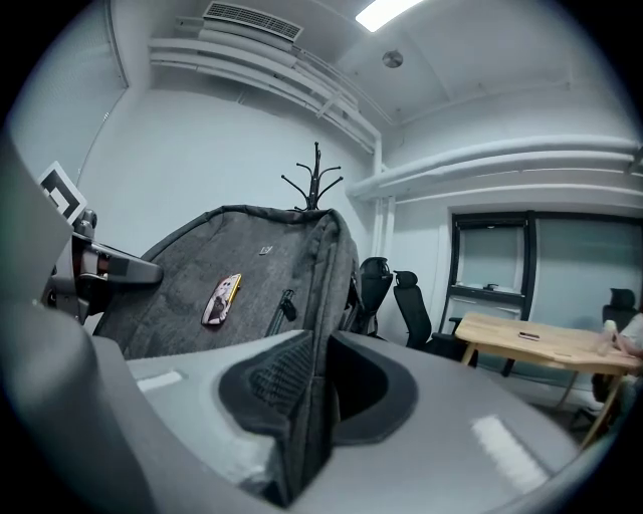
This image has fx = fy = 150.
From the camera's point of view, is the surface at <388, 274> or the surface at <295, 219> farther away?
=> the surface at <388, 274>
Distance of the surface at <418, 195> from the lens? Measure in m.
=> 1.67 meters
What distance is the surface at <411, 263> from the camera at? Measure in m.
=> 1.71 meters
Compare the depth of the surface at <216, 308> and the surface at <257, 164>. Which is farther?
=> the surface at <257, 164>
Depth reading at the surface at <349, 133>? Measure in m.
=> 1.65 meters
